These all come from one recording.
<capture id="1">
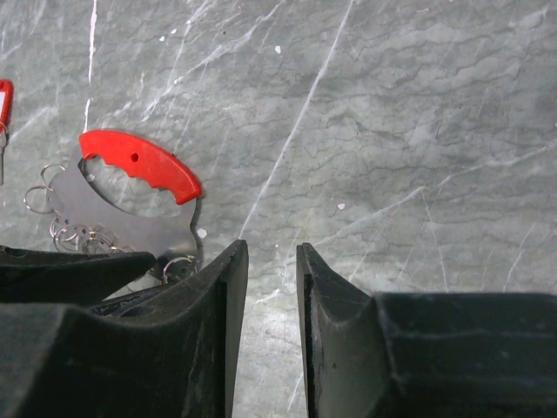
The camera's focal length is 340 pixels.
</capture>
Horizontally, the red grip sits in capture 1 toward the left.
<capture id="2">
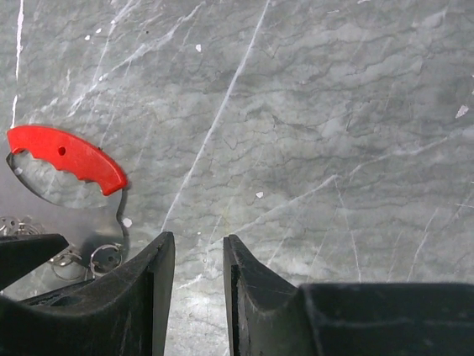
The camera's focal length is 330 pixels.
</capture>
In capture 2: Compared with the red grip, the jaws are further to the right in the image.
